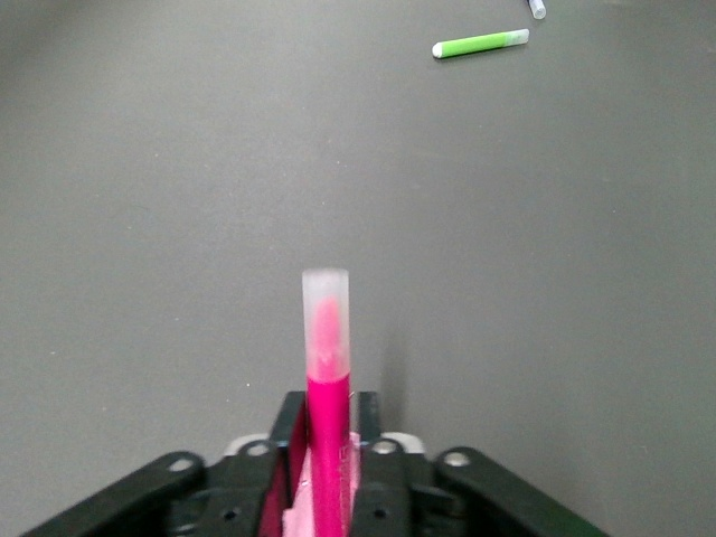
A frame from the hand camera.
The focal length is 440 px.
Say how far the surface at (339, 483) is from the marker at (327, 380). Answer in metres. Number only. 0.037
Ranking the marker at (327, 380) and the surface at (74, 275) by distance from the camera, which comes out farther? surface at (74, 275)
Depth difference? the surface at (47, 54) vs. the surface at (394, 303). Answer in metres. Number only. 0.121
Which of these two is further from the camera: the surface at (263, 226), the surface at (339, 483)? surface at (263, 226)
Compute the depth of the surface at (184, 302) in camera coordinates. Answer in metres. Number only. 0.300
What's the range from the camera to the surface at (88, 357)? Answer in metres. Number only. 0.273
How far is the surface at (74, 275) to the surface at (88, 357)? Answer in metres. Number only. 0.067
